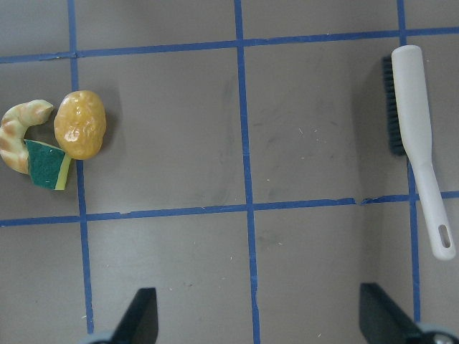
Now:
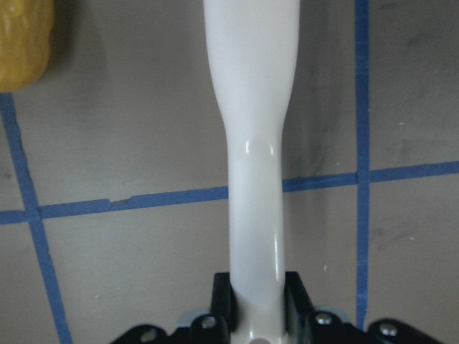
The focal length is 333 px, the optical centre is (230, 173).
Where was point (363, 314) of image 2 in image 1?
[255, 290]
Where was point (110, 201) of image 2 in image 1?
[120, 213]
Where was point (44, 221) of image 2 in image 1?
[87, 221]
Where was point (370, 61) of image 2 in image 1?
[249, 150]
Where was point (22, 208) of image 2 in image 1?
[78, 215]
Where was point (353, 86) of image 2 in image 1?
[241, 161]
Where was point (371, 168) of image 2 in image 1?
[253, 202]
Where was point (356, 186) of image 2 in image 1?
[246, 212]
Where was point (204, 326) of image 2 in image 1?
on the gripper
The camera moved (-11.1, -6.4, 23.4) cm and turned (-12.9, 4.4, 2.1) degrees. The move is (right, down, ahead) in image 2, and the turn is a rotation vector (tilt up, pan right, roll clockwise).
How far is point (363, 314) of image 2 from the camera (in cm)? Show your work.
Same point in image 1: (255, 290)
Lens distortion: small
Corrected for the turn = (255, 290) rotated by (12.9, -4.4, -2.1) degrees = (231, 210)
Shift in x = 231 − 363 = -132 px
Pixels from centre = 231 − 230 = 1 px
Depth = (focal length × move right − pixels from centre × move ahead) / shift = (333 × (-11.1) − 1 × 23.4) / (-132) = (-3696.3 − 23.4) / (-132) = -3719.7 / (-132) = 28.2 cm
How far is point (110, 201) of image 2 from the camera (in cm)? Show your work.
Same point in image 1: (120, 213)
Lens distortion: small
Corrected for the turn = (120, 213) rotated by (12.9, -4.4, -2.1) degrees = (91, 142)
Shift in y = 142 − 201 = -59 px
Pixels from centre = 142 − 173 = -31 px
Depth = (focal length × move down − pixels from centre × move ahead) / shift = (333 × (-6.4) − (-31) × 23.4) / (-59) = (-2131.2 − (-725.4)) / (-59) = -1405.8 / (-59) = 23.8 cm
